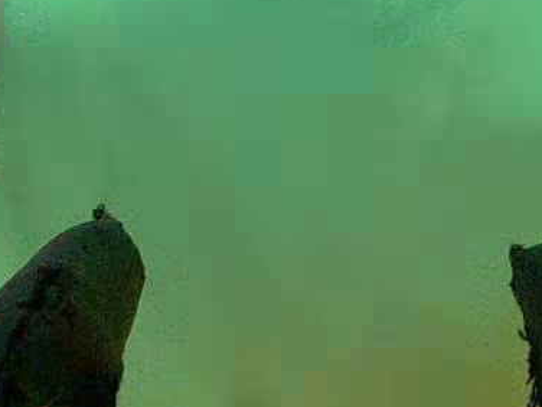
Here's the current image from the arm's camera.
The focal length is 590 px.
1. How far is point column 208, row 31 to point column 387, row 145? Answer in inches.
Roughly 2.3 in
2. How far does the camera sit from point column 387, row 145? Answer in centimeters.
Roughly 15.0 cm
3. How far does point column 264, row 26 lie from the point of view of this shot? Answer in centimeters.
Roughly 15.5 cm
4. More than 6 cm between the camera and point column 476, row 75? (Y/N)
Y
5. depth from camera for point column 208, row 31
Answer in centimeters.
Roughly 16.4 cm
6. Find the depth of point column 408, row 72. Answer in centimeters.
Roughly 14.1 cm
